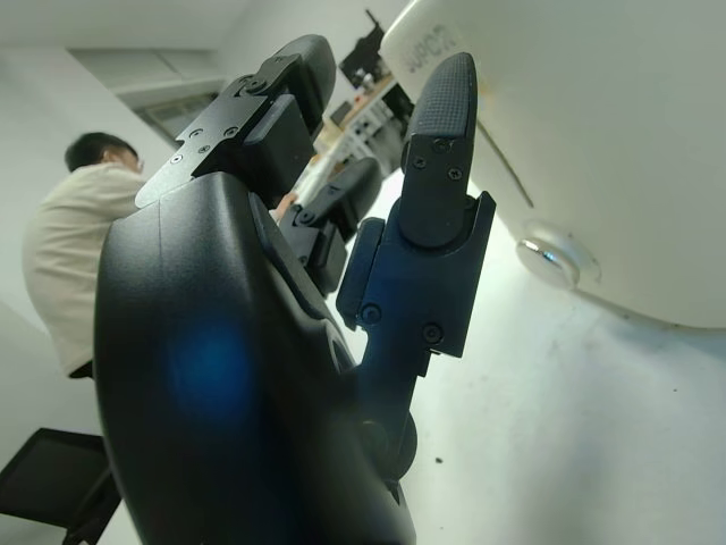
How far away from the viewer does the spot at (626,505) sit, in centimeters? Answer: 9.5 centimeters
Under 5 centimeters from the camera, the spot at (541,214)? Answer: No
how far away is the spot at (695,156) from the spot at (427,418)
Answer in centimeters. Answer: 14.6 centimeters
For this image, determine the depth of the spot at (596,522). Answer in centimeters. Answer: 9.8 centimeters
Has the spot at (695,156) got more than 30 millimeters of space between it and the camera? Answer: Yes
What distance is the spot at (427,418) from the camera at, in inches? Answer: 6.7 inches
